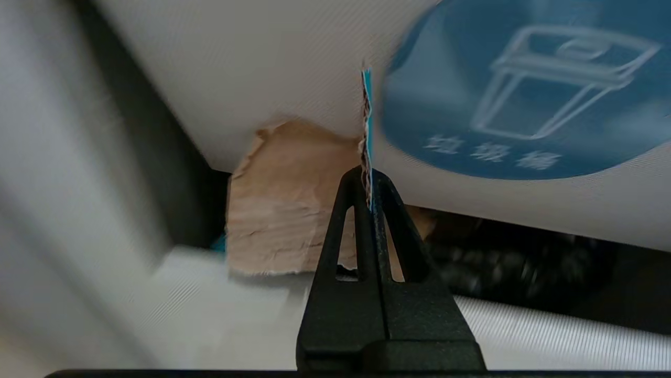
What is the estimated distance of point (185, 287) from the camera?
0.640 ft

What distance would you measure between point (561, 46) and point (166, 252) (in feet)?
0.62

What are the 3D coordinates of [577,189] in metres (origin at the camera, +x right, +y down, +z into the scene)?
(0.090, -0.001, 0.121)

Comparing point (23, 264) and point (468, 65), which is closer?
point (468, 65)

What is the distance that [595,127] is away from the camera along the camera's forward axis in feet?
0.32

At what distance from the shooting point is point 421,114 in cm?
10.3

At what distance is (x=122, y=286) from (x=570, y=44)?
0.24m

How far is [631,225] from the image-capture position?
13.3 centimetres

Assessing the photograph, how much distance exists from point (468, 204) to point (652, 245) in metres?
0.09

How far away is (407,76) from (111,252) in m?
0.17

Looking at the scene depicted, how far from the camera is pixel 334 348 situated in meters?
0.07

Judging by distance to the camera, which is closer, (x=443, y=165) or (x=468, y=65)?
(x=468, y=65)

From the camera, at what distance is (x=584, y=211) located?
131mm

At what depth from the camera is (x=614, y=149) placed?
0.10 m

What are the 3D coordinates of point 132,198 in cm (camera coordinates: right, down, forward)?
(-8.7, 0.3, 14.8)

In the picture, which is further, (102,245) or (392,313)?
(102,245)

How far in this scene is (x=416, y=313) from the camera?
0.07 m
